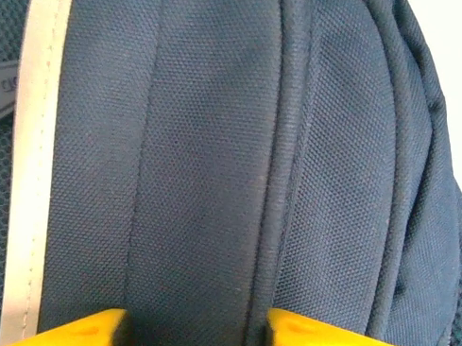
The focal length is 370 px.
Depth aside, aligning with the bag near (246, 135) needs a move of 0.4 inches to the right and 1.9 inches up.
The estimated depth of the bag from the camera is 3.2 inches.
